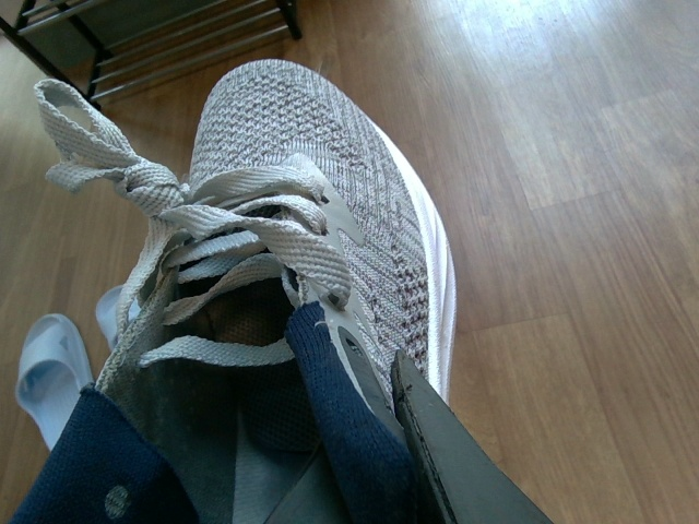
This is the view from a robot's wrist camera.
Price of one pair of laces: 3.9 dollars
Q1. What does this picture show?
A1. A grey knit sneaker with pale laces is seen up close above a wood-look floor, with dark blue fabric at its opening.

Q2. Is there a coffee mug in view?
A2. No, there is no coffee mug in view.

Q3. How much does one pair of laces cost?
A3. 3.9 dollars

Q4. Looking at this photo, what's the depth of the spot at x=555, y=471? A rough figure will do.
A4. Estimated at 47 centimetres.

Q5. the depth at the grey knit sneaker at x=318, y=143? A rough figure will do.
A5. Around 18 centimetres.

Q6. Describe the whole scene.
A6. A grey knit shoe with tied laces and a white sole fills the middle of the view, with dark blue fabric and dark gripper parts near the bottom. Behind it is a brown wood-look floor, with pale slip-on footwear on the left and a dark metal rack at the top left.

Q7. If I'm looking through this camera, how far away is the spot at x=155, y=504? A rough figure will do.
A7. Maybe 10 centimetres.

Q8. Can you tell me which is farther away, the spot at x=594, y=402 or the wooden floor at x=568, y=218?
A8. The wooden floor at x=568, y=218 is the more distant one.

